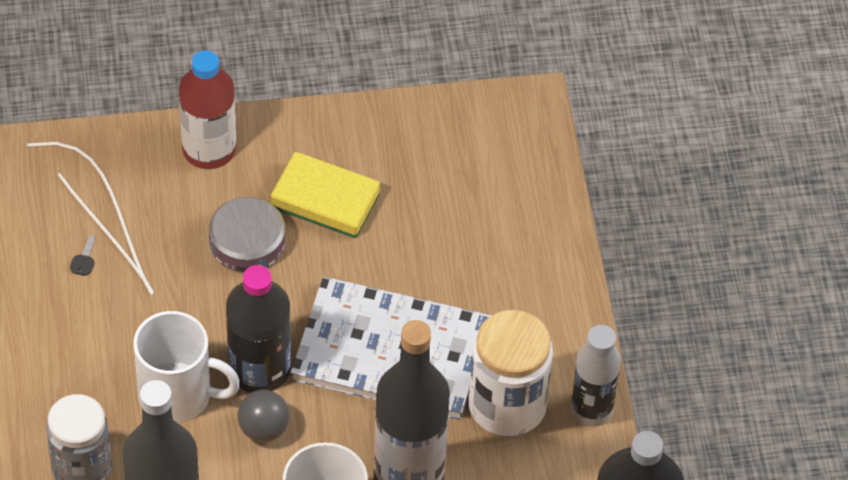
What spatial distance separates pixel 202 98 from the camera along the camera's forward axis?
3637mm

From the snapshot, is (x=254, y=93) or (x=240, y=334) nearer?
(x=240, y=334)

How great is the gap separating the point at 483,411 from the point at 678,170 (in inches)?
41.85

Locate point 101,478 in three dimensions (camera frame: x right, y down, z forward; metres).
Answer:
(-0.345, 0.255, 3.483)

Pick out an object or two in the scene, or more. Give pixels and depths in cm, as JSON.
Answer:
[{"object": "book", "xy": [370, 340], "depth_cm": 359.3}]

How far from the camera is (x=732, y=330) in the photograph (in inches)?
171.51

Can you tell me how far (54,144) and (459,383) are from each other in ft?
1.85

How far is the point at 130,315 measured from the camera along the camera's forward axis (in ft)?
11.88

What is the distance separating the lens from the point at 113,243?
3675mm

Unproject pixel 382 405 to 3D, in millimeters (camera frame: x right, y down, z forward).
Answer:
(-43, 170, 3342)

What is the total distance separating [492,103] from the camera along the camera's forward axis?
3802 mm

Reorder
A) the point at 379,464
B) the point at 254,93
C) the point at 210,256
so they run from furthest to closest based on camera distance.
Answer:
the point at 254,93, the point at 210,256, the point at 379,464

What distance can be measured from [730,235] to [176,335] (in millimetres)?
1142

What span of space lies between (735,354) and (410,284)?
810 mm

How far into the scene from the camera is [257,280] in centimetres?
343.8

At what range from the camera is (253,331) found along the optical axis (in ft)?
11.37

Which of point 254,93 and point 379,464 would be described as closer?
point 379,464

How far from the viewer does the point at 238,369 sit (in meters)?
3.54
